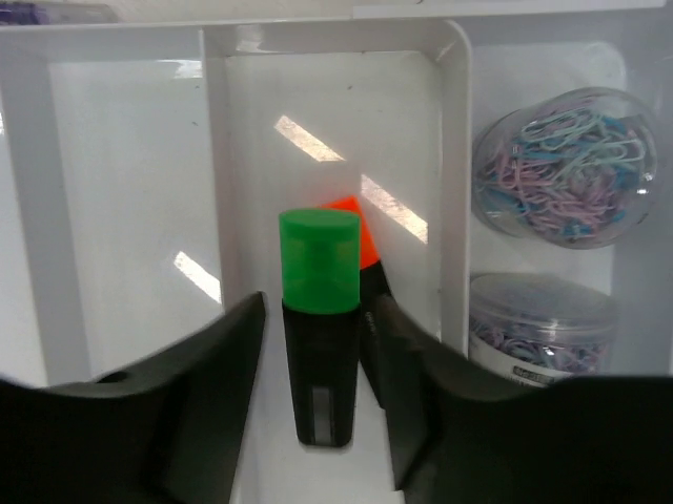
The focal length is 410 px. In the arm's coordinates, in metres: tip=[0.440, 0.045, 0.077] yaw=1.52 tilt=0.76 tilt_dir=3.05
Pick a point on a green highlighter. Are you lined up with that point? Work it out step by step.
Green highlighter: pixel (319, 236)
Spot straight below the gripper: (319, 303)
Offset right in the image ≈ 0.000 m
Offset up in the image ≈ 0.025 m
Image right, in the arm's axes = (cos(yaw), sin(yaw)) = (cos(1.52), sin(1.52)) = (0.051, 0.999)
Image up, in the arm's axes = (-sin(yaw), cos(yaw)) = (-0.999, 0.051)
Move = offset right × image right + offset up × image up = 0.000 × (0.051, 0.999) + 0.025 × (-0.999, 0.051) = (-0.025, 0.001) m
New position = tip + move = (0.440, 0.045) + (-0.025, 0.001) = (0.415, 0.046) m
Length of the move = √((-0.025)² + 0.001²) = 0.025 m
Lined up (within 0.02 m)? 0.025 ≥ 0.02, so no
